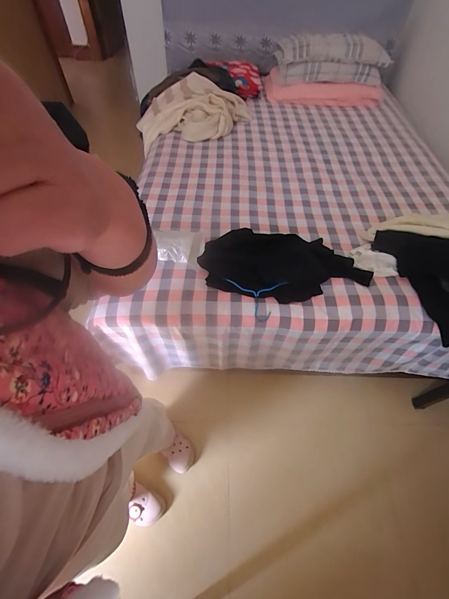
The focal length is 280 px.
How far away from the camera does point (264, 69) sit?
6.402ft

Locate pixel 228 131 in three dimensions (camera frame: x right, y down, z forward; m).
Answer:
(0.023, -0.899, 1.507)

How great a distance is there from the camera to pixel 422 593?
3.223 feet

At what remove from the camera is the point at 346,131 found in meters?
1.614

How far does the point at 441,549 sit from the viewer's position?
105.4 cm

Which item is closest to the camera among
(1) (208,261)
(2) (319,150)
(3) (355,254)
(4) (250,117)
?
(1) (208,261)

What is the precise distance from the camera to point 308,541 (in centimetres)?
114.3

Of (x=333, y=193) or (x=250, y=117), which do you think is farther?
(x=250, y=117)

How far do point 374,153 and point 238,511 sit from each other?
5.956 feet

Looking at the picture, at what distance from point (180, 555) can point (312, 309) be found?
98.9cm

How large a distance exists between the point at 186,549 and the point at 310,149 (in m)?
1.834

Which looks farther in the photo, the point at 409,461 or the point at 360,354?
the point at 409,461

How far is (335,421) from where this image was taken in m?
1.378

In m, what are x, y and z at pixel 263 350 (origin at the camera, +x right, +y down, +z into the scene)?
(0.143, 0.190, 1.041)

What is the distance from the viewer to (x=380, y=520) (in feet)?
3.771

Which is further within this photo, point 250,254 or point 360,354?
point 360,354

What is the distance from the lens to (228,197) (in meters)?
1.209

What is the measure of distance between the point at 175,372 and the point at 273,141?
1342mm

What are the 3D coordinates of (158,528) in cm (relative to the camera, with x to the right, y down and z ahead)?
(-24.4, 85.1, 104.5)

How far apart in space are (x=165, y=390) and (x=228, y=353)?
1.716 ft

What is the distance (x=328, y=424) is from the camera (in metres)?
1.376

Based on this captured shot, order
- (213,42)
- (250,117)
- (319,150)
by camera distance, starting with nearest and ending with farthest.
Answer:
1. (319,150)
2. (250,117)
3. (213,42)

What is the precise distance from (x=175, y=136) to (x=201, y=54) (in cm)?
90.1
